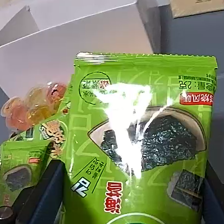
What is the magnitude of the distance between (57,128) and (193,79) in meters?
0.206

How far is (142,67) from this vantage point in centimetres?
12.0

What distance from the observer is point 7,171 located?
27.7cm

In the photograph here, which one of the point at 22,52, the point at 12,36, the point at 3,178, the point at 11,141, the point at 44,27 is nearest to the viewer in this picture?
the point at 3,178

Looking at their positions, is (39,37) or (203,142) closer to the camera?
(203,142)

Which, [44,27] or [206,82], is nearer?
[206,82]

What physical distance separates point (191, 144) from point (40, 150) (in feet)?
0.670

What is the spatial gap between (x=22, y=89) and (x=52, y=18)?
0.667 ft

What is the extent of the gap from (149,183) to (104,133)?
32mm

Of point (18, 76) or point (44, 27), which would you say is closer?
point (18, 76)

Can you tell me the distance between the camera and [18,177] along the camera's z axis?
0.861 ft

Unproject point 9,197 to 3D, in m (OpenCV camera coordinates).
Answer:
(-0.119, 0.099, 0.254)

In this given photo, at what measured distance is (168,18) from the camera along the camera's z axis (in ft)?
1.532

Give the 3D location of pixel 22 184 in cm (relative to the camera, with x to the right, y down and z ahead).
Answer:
(-10.1, 8.1, 25.4)

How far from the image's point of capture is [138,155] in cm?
11.0

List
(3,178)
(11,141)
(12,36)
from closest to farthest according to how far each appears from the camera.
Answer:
(3,178), (11,141), (12,36)

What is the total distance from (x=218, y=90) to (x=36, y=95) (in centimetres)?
27.2

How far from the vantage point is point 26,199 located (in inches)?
3.48

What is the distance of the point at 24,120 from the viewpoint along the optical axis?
0.364 metres

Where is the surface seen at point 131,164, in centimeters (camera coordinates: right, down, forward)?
(0.9, 2.4, 11.0)

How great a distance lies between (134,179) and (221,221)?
0.144 ft

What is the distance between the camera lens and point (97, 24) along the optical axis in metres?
0.298

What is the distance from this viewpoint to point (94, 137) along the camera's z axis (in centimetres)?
11.7
